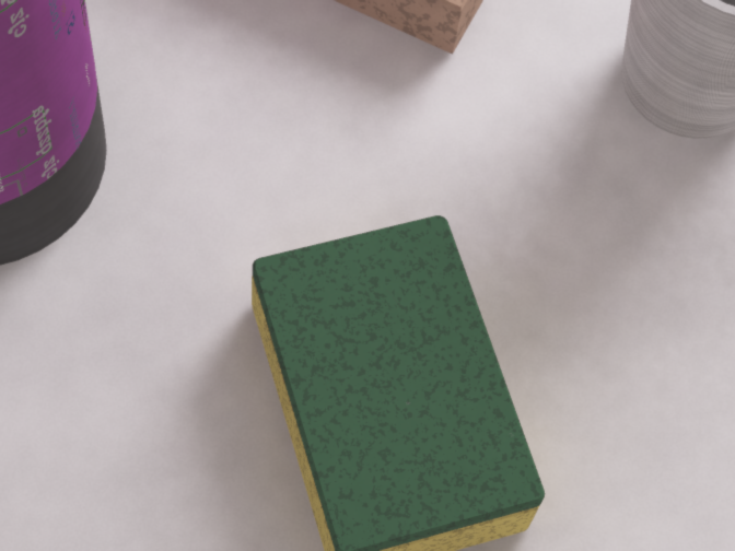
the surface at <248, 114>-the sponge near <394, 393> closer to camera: The sponge near <394, 393>
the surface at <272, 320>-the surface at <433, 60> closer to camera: The surface at <272, 320>
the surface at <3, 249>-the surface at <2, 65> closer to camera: The surface at <2, 65>
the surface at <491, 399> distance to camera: 50.1 centimeters
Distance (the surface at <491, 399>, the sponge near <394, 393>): 3.0 centimeters
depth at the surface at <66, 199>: 53.5 centimeters
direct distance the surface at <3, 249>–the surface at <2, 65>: 10.1 centimeters
